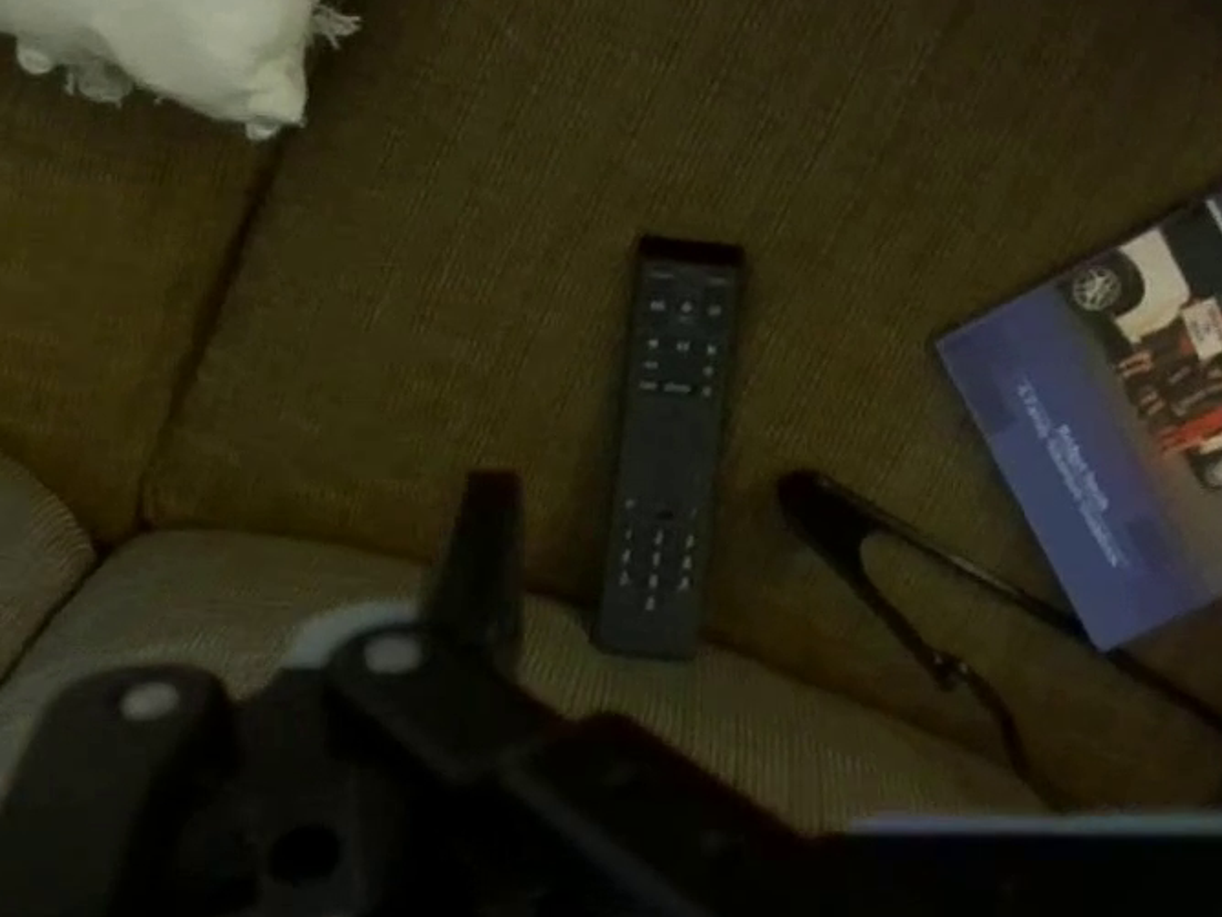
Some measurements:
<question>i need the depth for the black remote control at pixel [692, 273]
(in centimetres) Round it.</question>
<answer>57 cm.</answer>
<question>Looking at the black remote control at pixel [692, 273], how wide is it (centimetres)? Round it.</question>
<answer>4 cm.</answer>
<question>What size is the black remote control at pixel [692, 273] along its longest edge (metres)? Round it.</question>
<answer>0.18 m.</answer>
